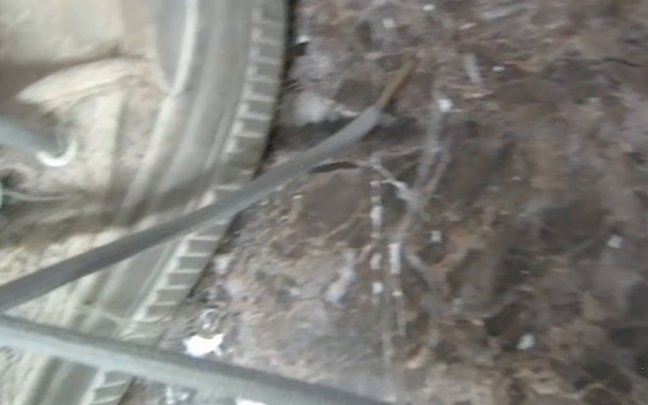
what is distance of point (256, 50) to the camera
=> 15.8cm
what is distance of point (68, 304) to the camera
=> 14.9cm
what is distance of point (114, 82) to the camera
=> 14.0cm
what is distance of point (584, 125) to the camera
=> 16.0cm
what is distance of point (560, 294) to the camera
=> 16.2cm
what is distance of point (134, 166) to the camera
=> 14.4cm
Length of the straight line joining point (560, 294) and point (114, 82)?
=> 13.2cm
